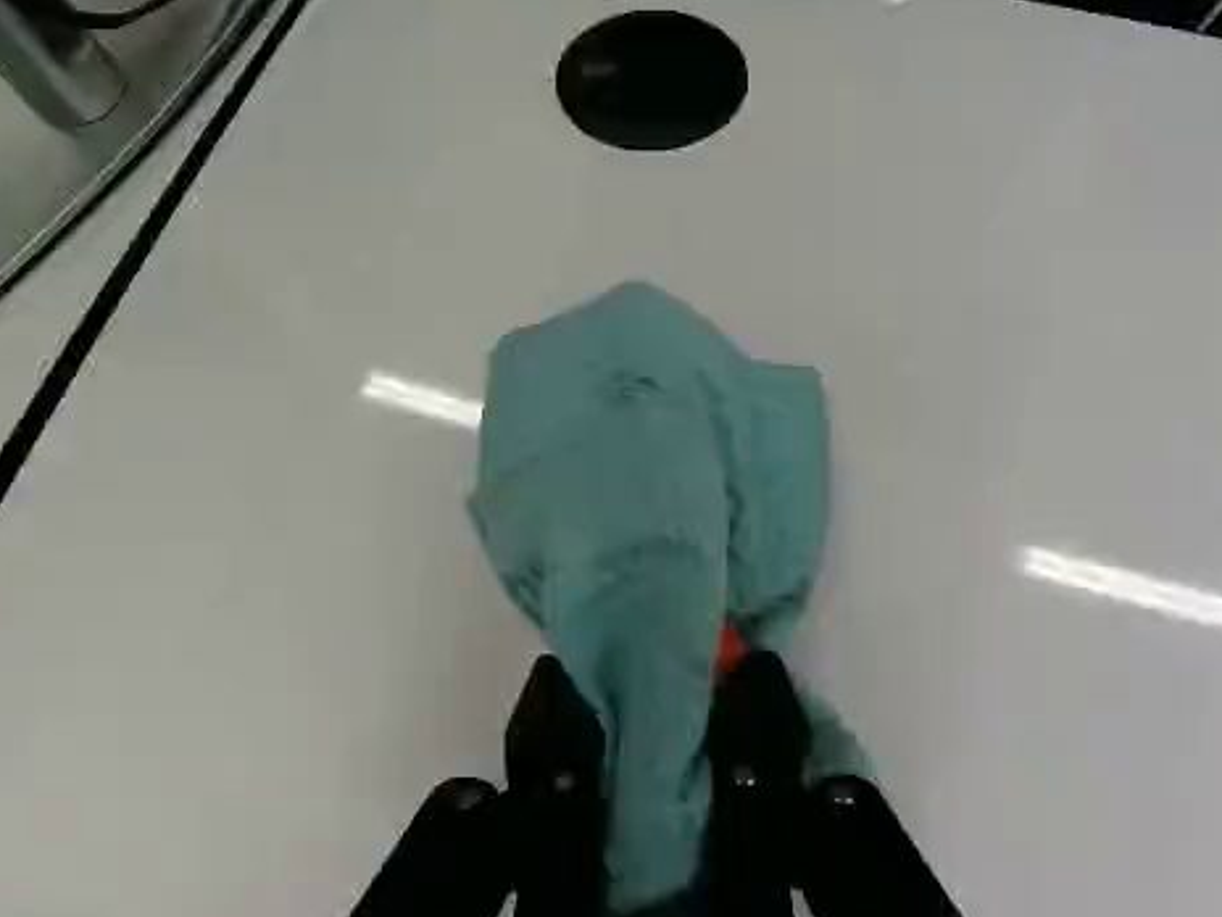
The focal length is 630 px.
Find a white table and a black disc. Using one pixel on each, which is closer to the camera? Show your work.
White table: pixel (1049, 847), depth ≈ 17.9 cm
Black disc: pixel (654, 83), depth ≈ 27.9 cm
Depths: 17.9 < 27.9
Closer to the camera: white table
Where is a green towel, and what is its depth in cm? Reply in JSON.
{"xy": [633, 465], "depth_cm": 14.4}
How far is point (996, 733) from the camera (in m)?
0.190
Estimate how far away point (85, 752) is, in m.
0.188
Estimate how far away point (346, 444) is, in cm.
22.6
